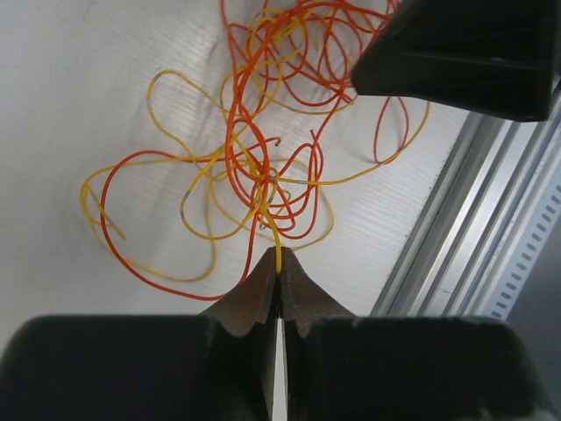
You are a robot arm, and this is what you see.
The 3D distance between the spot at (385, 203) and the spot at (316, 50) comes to 12.7 cm.
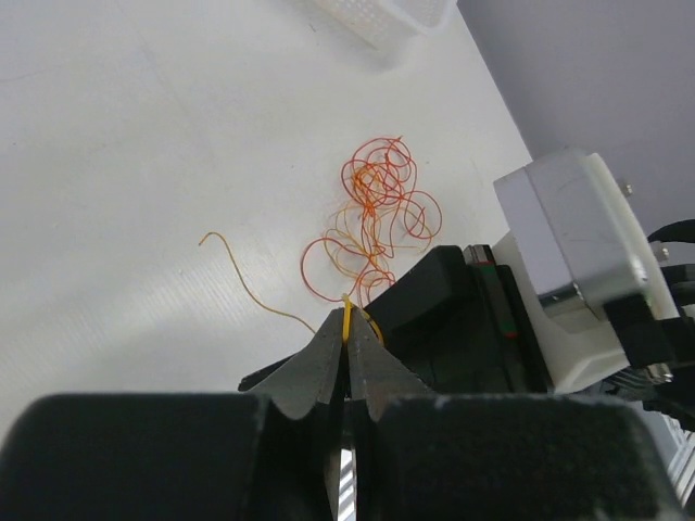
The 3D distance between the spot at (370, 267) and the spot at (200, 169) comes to 23.9 cm.
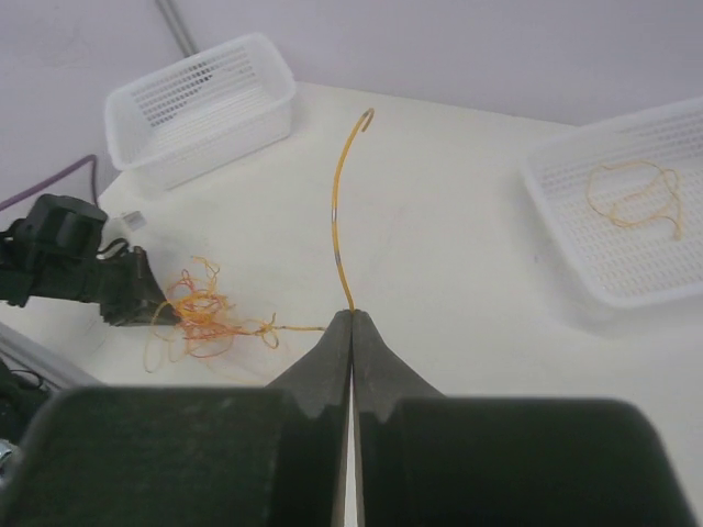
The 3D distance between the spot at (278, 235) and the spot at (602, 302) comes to 48.1 cm.
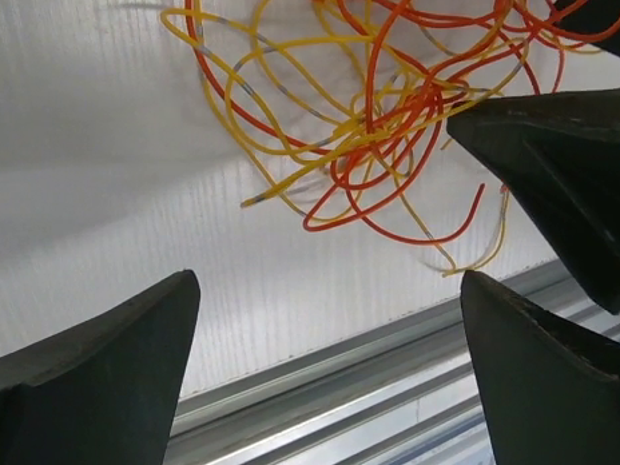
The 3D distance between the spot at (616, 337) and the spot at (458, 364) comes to 15.6 cm.
